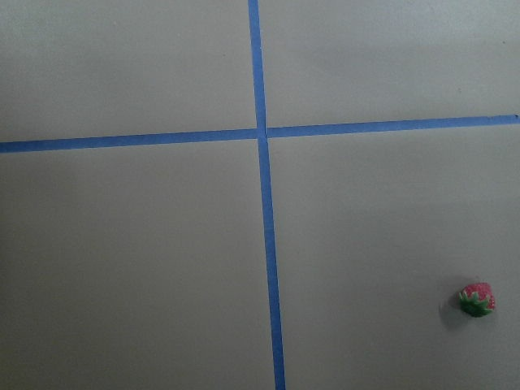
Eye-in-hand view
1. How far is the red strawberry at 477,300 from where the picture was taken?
34.9 centimetres
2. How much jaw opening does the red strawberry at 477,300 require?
3.0 centimetres
